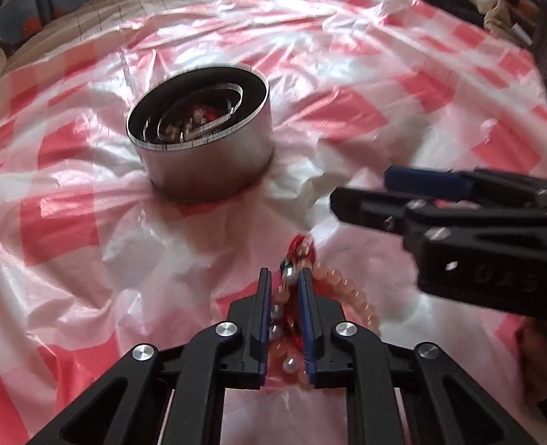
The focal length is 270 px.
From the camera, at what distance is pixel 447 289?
0.07m

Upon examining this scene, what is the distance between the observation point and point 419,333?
11.5 centimetres

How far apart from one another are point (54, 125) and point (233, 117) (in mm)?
199

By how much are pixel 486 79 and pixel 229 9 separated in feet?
1.49

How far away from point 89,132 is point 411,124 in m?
0.28

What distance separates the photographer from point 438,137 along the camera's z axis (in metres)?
0.19

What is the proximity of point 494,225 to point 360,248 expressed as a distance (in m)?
0.08

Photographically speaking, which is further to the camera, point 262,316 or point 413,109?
point 413,109

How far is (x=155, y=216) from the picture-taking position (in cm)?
15.3

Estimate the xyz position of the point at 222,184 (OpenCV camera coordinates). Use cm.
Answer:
(-3.1, -2.3, 16.1)

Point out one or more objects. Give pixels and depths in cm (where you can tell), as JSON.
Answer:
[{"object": "round metal tin", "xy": [204, 142], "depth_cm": 13.3}, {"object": "bracelets", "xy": [345, 292]}]

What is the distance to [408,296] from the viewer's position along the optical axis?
12.7cm

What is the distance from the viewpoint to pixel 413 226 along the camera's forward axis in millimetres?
84

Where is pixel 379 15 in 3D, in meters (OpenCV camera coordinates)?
(0.203, -0.395, 0.379)

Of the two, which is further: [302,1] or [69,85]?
[302,1]

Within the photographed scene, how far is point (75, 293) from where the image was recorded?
0.382ft

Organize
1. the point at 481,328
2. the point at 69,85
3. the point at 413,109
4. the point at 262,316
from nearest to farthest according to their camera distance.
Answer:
the point at 262,316, the point at 481,328, the point at 413,109, the point at 69,85

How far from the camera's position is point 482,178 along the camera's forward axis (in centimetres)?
9.5
